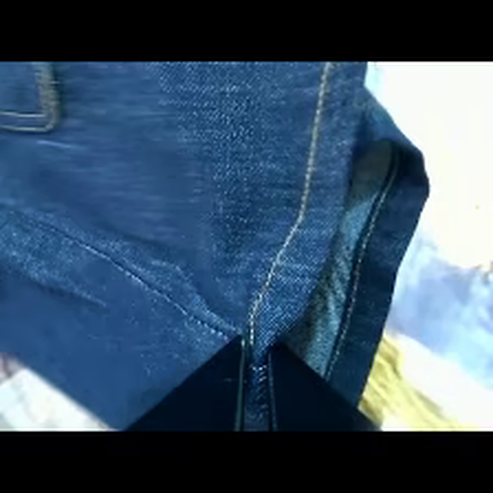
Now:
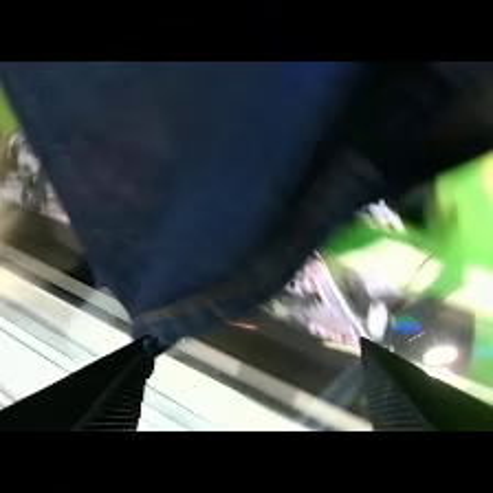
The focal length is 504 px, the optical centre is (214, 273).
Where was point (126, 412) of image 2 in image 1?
on the gripper
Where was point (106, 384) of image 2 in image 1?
on the gripper
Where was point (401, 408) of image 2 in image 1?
on the gripper
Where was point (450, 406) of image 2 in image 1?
on the gripper
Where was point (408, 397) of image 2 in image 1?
on the gripper
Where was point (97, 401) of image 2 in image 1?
on the gripper
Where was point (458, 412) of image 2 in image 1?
on the gripper
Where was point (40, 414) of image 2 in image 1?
on the gripper
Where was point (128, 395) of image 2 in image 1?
on the gripper
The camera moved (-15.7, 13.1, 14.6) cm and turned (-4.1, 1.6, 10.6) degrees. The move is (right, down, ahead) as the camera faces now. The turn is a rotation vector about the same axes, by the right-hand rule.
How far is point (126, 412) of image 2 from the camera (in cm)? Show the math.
Same point in image 1: it moves with the camera, so can't triangulate
Depth ~ 14.2 cm
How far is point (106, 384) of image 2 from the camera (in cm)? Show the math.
Same point in image 1: it moves with the camera, so can't triangulate
Depth ~ 12.7 cm
